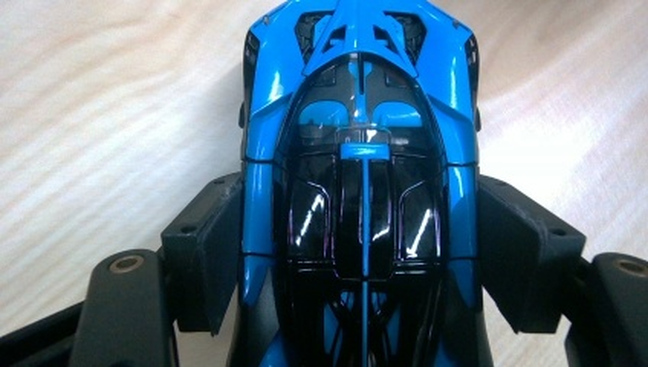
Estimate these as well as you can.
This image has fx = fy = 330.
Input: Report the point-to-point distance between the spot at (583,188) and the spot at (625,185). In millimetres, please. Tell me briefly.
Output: About 18 mm.
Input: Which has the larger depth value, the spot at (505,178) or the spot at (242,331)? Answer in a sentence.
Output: The more distant is the spot at (505,178).
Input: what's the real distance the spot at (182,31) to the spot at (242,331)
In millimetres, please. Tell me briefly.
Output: Straight line: 122 mm.
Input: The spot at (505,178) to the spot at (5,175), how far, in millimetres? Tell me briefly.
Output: 196 mm
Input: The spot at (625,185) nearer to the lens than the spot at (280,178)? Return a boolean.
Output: false
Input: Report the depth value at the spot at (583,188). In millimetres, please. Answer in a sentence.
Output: I'd say 132 mm.
